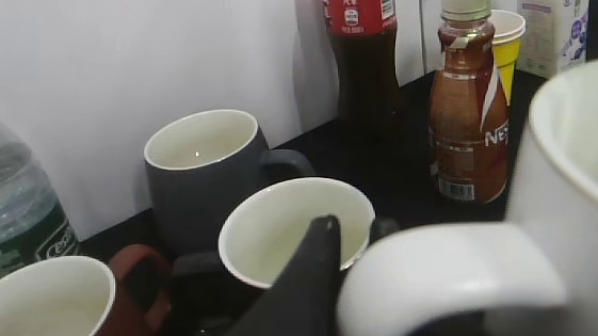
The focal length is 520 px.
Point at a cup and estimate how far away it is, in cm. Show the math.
Position in the image: (230, 164)
Edges: (154, 213), (261, 132)
Apparent span = √((261 − 154)² + (213 − 132)²) = 134 px
Physical span ≈ 8.8 cm
Depth = focal length × physical span / apparent span = 520 × 8.8 / 134 = 34.1 cm
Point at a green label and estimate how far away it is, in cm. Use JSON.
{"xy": [50, 239], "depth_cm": 31.1}
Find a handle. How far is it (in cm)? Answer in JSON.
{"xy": [131, 255], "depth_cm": 28.2}
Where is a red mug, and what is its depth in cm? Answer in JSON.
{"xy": [75, 333], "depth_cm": 26.6}
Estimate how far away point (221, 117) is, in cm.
39.0
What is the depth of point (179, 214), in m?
0.338
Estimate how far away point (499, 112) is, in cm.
35.7
